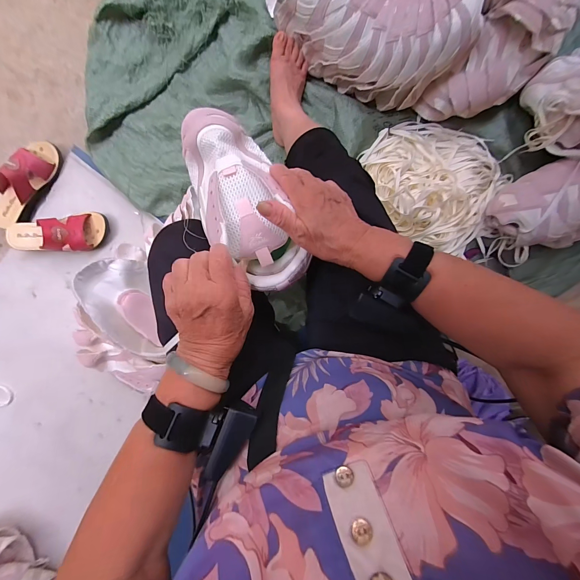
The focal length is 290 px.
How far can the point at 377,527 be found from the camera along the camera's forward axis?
0.174 metres

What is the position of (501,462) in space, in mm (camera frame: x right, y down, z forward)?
(130, 106, 178)

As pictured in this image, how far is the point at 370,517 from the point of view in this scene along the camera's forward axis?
0.179 metres

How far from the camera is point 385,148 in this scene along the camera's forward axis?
0.658m

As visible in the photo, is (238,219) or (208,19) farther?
(208,19)

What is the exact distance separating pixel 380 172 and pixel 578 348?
1.764 ft

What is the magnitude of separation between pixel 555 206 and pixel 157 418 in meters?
0.758

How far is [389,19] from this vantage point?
0.511m

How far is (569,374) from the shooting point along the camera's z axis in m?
0.209

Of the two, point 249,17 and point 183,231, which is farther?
point 249,17

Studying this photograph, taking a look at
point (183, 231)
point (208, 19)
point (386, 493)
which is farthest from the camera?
point (208, 19)

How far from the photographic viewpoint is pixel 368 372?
1.023ft

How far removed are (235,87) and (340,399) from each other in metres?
0.696

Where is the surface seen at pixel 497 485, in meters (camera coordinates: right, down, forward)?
(0.120, 0.114, 0.168)

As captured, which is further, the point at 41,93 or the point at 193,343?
the point at 41,93

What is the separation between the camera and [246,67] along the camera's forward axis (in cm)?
64.3

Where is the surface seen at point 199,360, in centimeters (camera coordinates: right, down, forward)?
(-8.4, 6.6, 27.0)

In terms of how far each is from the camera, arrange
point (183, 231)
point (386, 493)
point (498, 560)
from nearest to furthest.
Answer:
point (498, 560), point (386, 493), point (183, 231)

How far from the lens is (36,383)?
759 mm

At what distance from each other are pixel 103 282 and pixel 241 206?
307 mm

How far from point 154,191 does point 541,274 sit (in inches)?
37.64

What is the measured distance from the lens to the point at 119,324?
18.61 inches

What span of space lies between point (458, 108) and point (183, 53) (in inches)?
23.80
